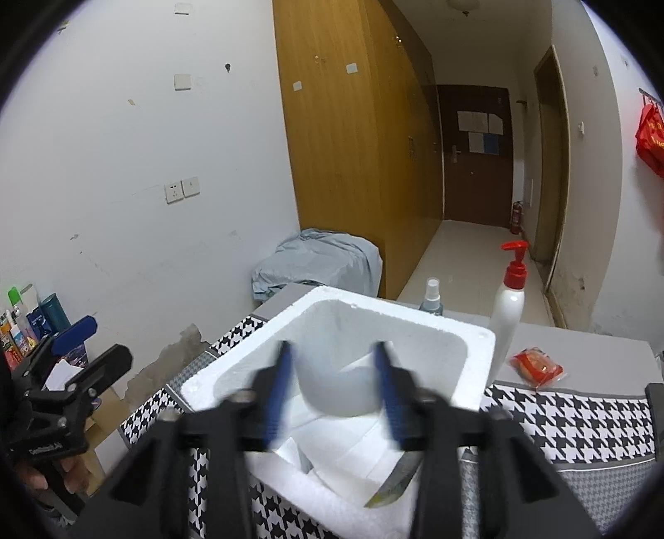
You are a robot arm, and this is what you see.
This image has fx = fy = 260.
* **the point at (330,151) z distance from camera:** 129.8 centimetres
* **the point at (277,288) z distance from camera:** 124.4 centimetres
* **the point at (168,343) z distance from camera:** 97.3 centimetres
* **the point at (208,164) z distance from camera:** 99.1 centimetres
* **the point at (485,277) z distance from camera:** 195.0 centimetres
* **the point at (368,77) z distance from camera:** 97.1 centimetres
